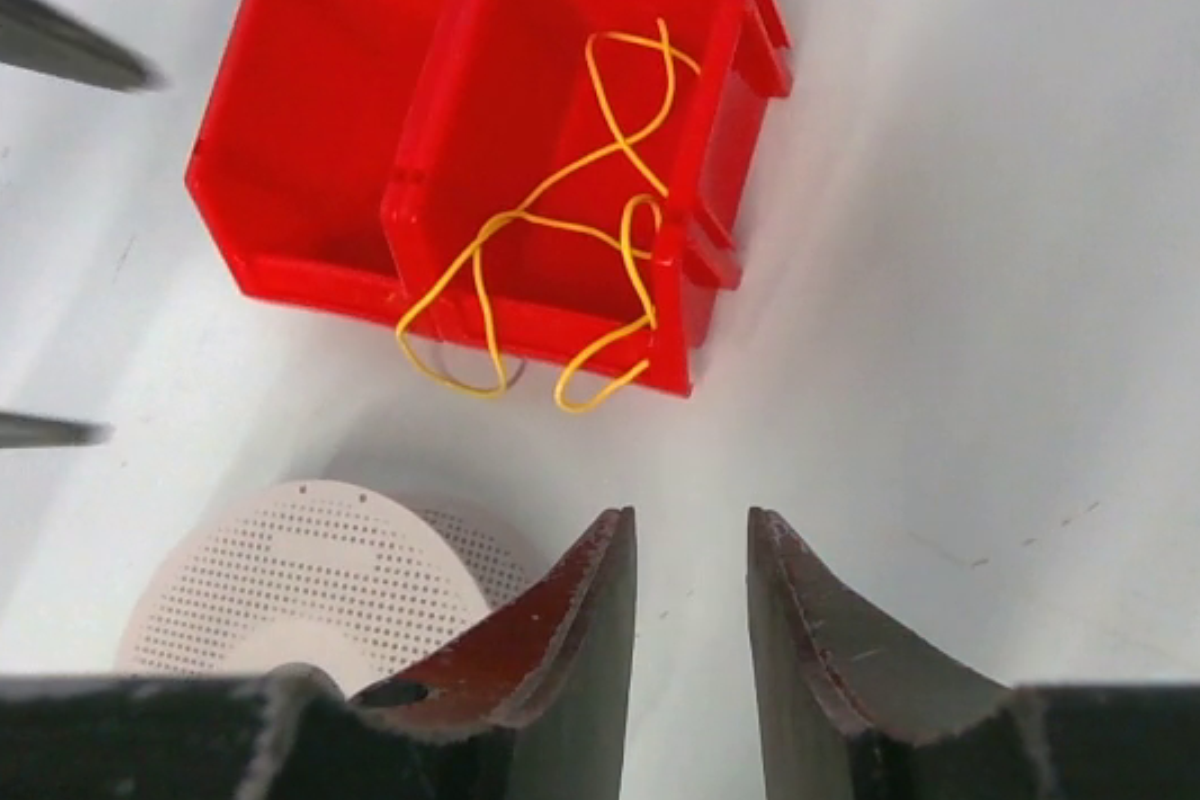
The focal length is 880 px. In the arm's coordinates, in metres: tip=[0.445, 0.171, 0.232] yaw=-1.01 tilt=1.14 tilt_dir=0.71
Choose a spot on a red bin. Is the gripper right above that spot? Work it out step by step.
Red bin: pixel (354, 145)
Where the gripper would land: (864, 584)
Offset right in the picture: about -0.251 m
Offset up in the picture: about 0.228 m
Picture right, in the arm's axes = (cos(yaw), sin(yaw)) = (cos(-1.01), sin(-1.01)) = (0.532, -0.847)
Picture up, in the arm's axes = (-sin(yaw), cos(yaw)) = (0.847, 0.532)
Move = offset right * picture right + offset up * picture up = -0.251 * (0.532, -0.847) + 0.228 * (0.847, 0.532) = (0.060, 0.334) m
New position = tip + move = (0.445, 0.171) + (0.060, 0.334) = (0.505, 0.505) m
Distance to move = sqrt(0.060^2 + 0.334^2) = 0.339 m
Lined up (within 0.02 m)? 0.339 >= 0.02, so no
